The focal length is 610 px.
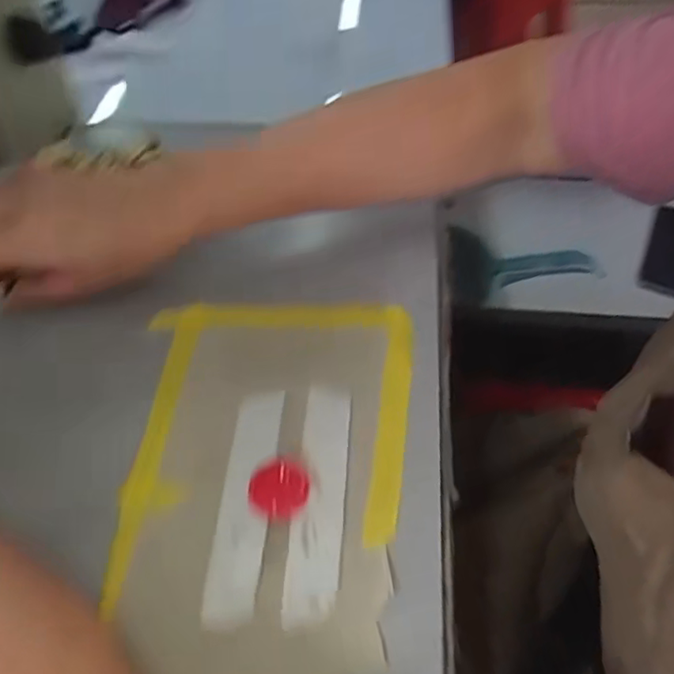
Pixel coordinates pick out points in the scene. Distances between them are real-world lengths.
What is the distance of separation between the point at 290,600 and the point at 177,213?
0.205 m

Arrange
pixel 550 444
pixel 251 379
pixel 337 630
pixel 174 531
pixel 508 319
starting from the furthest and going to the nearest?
pixel 508 319 → pixel 550 444 → pixel 251 379 → pixel 174 531 → pixel 337 630

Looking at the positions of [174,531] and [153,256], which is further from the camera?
[153,256]

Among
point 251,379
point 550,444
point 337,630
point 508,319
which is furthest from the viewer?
point 508,319

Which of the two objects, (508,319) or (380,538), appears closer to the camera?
(380,538)

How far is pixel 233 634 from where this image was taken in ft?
0.831

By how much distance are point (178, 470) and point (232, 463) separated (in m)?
0.028

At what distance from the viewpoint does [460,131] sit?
1.076 feet

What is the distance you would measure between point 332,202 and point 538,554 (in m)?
0.272

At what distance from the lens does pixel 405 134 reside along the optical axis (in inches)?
12.89

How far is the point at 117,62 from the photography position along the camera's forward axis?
1.788ft

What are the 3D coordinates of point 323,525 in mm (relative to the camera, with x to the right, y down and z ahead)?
(-6, 88, 284)

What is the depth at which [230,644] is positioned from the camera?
0.251 metres

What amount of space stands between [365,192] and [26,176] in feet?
0.660

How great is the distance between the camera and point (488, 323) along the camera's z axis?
0.600m

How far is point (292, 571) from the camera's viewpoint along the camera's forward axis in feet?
0.887

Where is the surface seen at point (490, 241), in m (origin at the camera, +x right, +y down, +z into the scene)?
(0.175, -0.109, 0.696)

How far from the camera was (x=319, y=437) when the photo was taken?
312 millimetres

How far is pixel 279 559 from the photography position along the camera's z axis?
27.4cm

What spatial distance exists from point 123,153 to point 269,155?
0.553 feet

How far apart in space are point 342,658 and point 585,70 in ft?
0.987

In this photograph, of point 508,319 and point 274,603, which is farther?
point 508,319

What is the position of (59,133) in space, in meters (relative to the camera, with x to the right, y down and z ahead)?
(-0.216, -0.158, 0.474)
